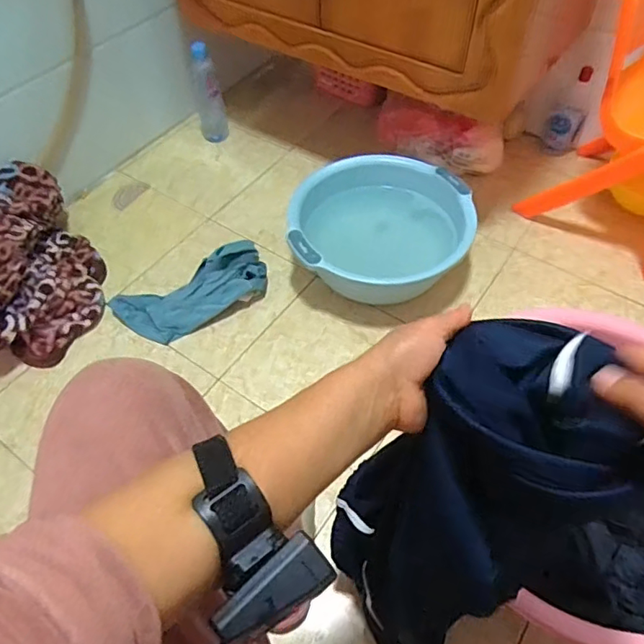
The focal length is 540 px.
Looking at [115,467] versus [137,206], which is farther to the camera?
[137,206]

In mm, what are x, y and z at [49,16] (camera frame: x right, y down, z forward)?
(-544, -609, 1081)

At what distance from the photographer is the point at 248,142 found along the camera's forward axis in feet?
4.929

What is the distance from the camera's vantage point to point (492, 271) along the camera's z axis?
3.871ft

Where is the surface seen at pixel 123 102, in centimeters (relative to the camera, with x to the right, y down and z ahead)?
(-48.3, -53.4, 131.9)

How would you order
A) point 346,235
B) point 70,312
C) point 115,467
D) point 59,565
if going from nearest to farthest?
point 59,565 < point 115,467 < point 70,312 < point 346,235

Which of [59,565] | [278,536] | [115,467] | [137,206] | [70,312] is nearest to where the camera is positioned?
[59,565]

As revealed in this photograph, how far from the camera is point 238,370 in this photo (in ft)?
3.396

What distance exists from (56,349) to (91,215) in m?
0.409

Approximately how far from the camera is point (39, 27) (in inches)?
42.34

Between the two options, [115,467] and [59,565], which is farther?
[115,467]

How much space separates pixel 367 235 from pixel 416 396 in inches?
33.59

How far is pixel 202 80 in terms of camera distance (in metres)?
1.377

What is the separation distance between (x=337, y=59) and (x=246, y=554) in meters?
1.027

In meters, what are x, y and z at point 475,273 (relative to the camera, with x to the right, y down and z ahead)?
(0.334, -0.106, 1.175)

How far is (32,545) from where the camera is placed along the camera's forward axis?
0.874 feet

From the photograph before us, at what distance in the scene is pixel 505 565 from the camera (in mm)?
599

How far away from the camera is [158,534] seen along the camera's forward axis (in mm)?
289

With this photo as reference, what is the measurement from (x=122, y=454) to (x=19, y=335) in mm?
760

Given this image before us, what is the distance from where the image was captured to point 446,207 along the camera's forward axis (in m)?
1.150

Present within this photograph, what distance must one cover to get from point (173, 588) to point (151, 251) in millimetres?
1035

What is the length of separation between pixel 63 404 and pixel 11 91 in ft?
3.068
